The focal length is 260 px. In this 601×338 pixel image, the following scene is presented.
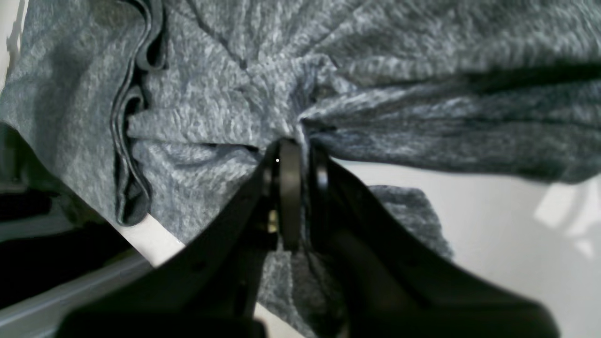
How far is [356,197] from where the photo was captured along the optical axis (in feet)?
0.264

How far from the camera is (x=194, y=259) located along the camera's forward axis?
0.060 meters

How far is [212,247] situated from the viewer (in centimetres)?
6.4

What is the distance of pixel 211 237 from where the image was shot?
0.067 m

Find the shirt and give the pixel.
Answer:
[375,70]

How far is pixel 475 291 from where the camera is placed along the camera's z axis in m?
0.050

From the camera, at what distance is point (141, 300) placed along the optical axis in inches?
1.91

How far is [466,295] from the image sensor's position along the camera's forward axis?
4.9cm

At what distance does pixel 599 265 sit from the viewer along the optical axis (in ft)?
0.293
